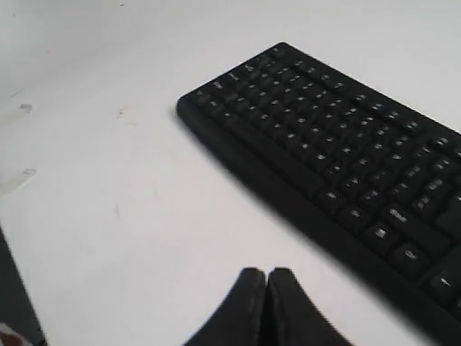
Query: How far in front of the end effector tip, along its axis, is the keyboard at column 434, row 217?
A) 29.6 cm B) 16.6 cm
Result: B
Query: How far should you strafe to line up with the keyboard at column 434, row 217?
A) right by 11.4 cm B) left by 11.4 cm
Result: A
